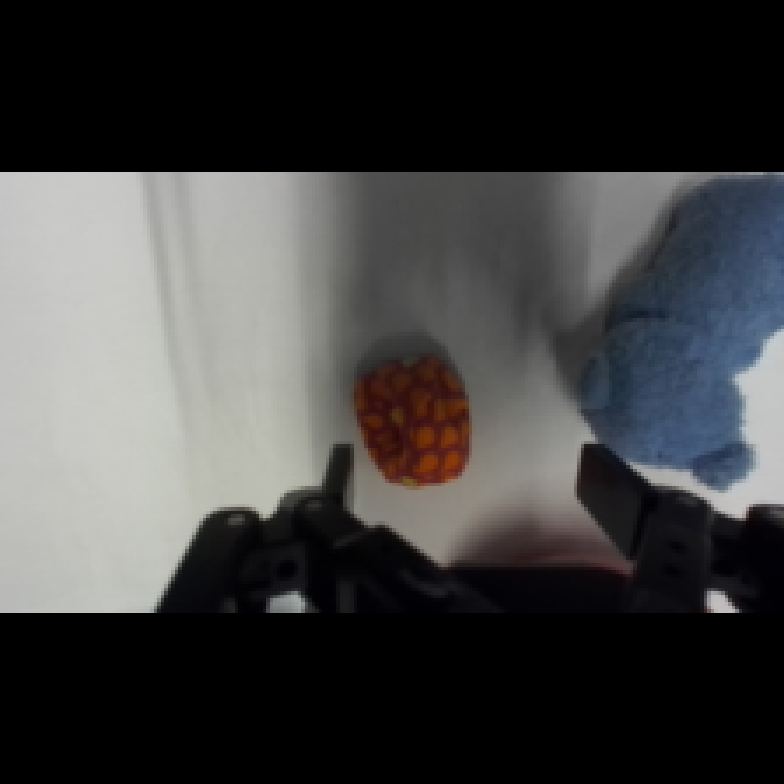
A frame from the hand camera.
Q1. narrower than 10 cm, the red ball? Return a boolean.
A1. True

Q2. Give me the depth of the red ball. Use centimetres.
A2. 20.6 cm.

